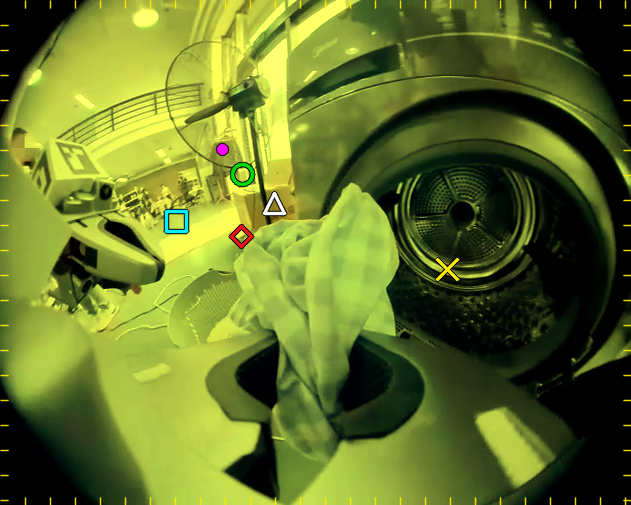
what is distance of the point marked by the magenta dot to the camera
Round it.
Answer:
2.3 metres
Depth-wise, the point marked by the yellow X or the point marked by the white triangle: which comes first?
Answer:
the point marked by the yellow X
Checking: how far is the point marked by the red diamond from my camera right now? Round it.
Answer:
1.5 metres
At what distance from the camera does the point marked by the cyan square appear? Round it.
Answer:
2.5 metres
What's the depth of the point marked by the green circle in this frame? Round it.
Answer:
3.1 metres
